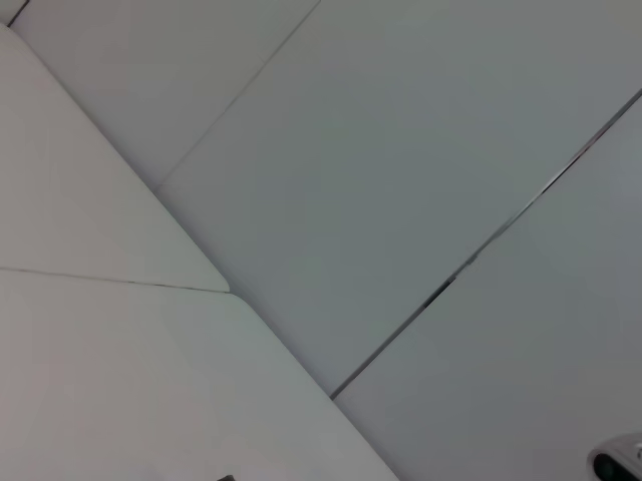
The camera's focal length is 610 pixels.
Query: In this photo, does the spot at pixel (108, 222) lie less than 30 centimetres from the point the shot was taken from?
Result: no
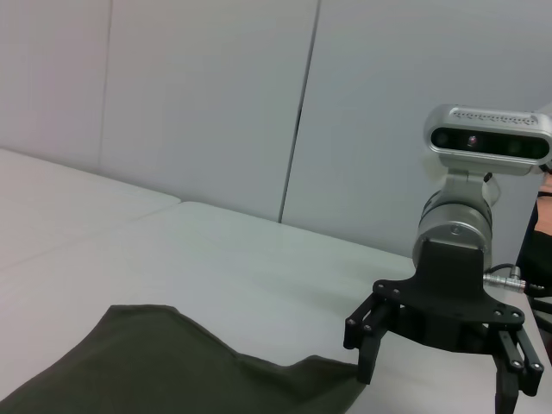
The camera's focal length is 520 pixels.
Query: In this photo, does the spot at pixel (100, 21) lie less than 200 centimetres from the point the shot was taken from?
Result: yes
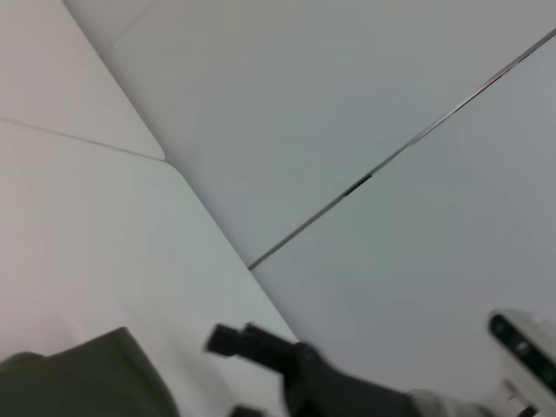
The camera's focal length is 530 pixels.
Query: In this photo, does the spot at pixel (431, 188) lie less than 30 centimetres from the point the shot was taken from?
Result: no
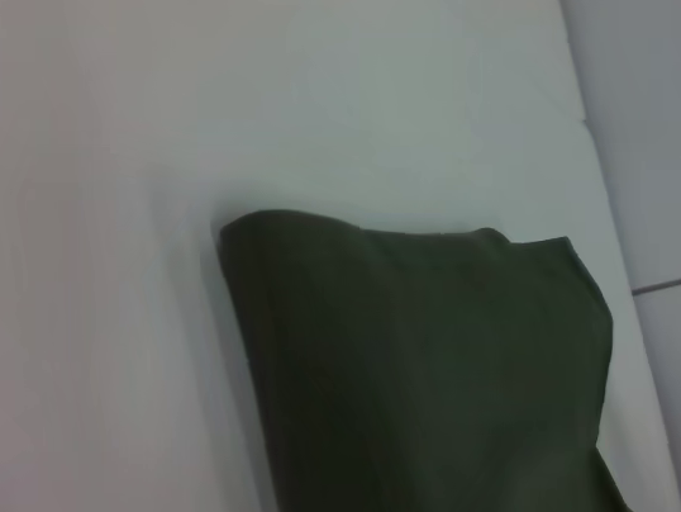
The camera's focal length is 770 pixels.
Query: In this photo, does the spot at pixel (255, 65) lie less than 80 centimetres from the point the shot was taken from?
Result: yes
